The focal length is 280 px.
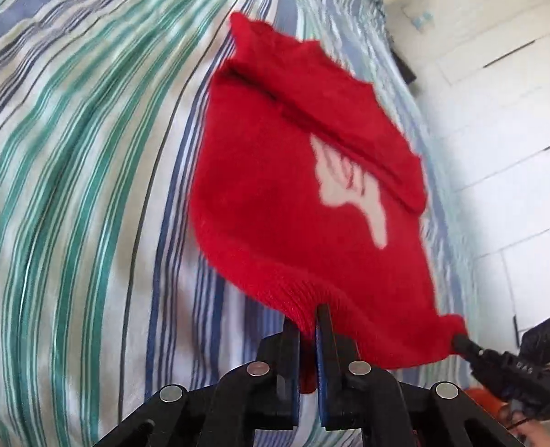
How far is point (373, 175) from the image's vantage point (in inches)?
13.34

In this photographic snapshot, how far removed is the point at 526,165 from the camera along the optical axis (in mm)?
992

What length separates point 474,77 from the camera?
1.509 meters

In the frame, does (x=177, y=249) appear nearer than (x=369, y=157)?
Yes

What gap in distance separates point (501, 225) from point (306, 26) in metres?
1.256

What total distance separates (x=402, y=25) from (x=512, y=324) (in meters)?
1.751

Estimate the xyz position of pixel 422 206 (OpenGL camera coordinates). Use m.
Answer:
(0.233, 0.030, -0.404)

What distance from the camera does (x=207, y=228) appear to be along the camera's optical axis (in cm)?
16.9

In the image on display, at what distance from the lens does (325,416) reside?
0.202ft

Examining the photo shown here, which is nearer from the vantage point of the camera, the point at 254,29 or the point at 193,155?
the point at 193,155

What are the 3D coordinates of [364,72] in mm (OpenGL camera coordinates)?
(189, 338, -537)

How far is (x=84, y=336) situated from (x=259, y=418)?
0.107 meters

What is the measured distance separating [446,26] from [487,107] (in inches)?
25.76

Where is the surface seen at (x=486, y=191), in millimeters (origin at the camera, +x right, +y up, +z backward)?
(1115, 193, -1184)

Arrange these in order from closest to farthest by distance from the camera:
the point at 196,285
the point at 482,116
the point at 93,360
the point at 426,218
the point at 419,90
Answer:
the point at 93,360, the point at 196,285, the point at 426,218, the point at 482,116, the point at 419,90

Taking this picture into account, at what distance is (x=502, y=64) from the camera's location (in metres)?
1.296

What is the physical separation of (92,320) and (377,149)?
365 millimetres

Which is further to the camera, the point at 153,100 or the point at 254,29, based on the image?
the point at 254,29

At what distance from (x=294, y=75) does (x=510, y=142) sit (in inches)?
60.82

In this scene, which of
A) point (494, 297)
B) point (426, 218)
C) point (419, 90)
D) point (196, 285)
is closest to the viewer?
point (196, 285)

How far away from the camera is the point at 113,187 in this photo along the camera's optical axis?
0.492 feet

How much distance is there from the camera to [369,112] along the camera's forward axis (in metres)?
0.408

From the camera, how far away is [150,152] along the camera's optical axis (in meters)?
0.174
